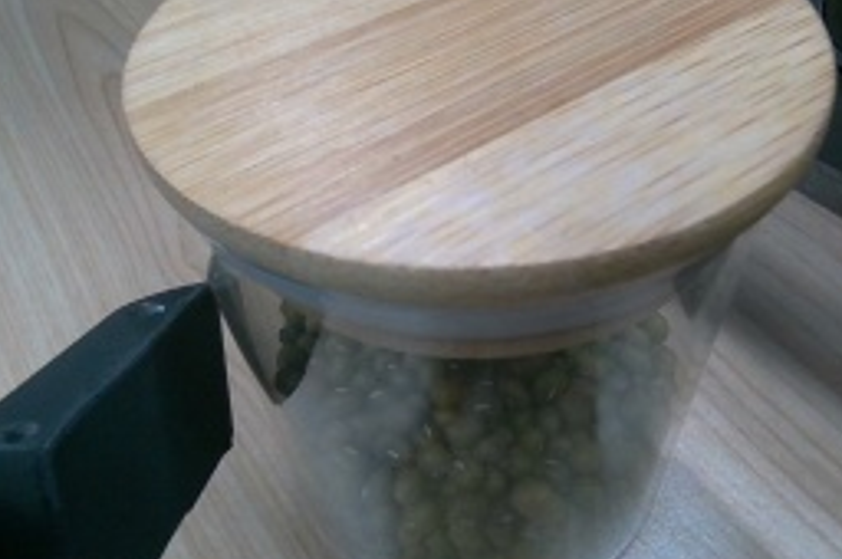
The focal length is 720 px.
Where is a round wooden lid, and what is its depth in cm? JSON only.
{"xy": [478, 97], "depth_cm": 7.8}
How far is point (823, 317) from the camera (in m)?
0.185
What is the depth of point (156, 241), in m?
0.188
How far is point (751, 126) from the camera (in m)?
0.073
